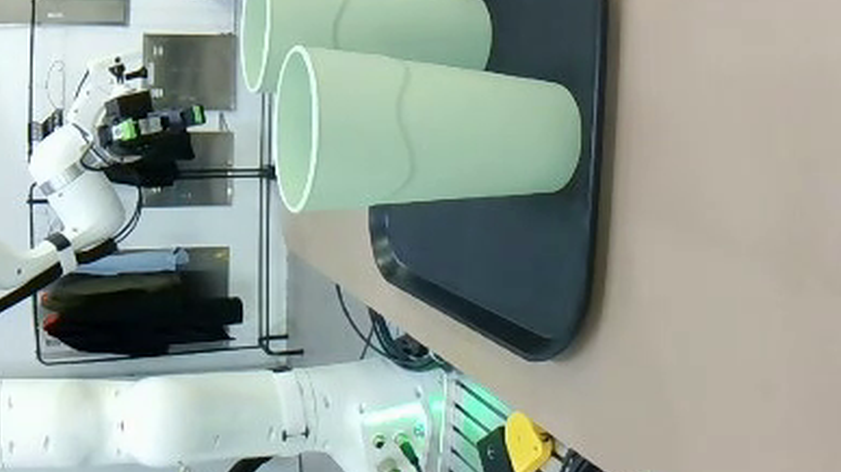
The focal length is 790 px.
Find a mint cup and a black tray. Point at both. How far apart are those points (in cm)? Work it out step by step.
Mint cup: at (295, 7), depth: about 45.2 cm
Black tray: at (503, 263), depth: about 52.1 cm
Difference across the image: about 20.2 cm
Depth difference = 52.1 - 45.2 = 6.9 cm
Distance = sqrt(difference across the image^2 + depth difference^2) = sqrt(20.2^2 + 6.9^2) = 21.3 cm
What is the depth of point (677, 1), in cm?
35.2
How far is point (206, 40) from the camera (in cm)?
396.7
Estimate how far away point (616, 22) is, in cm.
39.7
